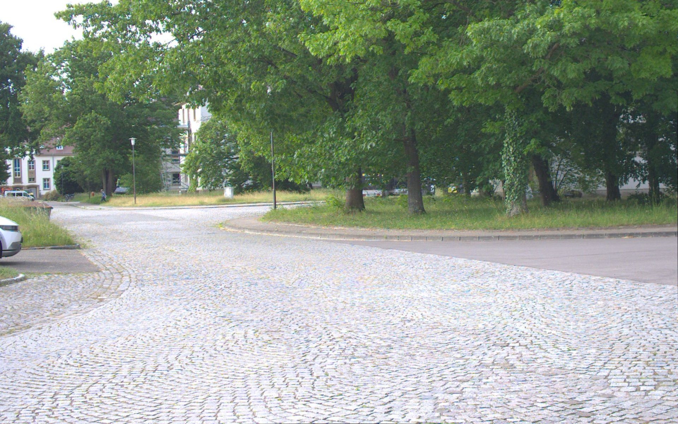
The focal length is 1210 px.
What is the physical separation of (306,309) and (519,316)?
9.59ft

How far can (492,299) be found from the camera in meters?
14.7

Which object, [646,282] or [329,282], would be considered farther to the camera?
[329,282]

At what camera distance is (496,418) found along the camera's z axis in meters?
7.40

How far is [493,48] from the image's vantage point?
2772cm

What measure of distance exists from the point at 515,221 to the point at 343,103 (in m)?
12.5

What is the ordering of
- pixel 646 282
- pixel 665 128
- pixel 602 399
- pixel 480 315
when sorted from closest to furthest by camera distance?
1. pixel 602 399
2. pixel 480 315
3. pixel 646 282
4. pixel 665 128

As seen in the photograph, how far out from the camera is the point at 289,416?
7525mm

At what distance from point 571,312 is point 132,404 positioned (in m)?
5.93

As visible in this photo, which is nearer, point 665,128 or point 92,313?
point 92,313

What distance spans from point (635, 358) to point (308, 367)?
2586mm

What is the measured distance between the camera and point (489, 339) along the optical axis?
35.6 ft

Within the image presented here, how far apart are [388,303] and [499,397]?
21.4ft

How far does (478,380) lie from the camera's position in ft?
29.1

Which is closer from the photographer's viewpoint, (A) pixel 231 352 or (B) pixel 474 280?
(A) pixel 231 352

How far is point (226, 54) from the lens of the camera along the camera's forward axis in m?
38.0

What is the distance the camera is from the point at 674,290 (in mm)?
14534

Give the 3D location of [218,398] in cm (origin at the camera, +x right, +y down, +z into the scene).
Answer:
(-82, 130, 834)

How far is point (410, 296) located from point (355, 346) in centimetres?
497

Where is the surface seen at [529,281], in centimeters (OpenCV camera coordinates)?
(266, 101, 1670)

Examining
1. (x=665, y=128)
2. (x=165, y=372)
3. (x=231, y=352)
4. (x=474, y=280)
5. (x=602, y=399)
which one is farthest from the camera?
(x=665, y=128)

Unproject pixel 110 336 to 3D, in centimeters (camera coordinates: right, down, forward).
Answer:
(-233, 132, 1250)

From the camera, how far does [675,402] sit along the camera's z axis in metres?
7.83
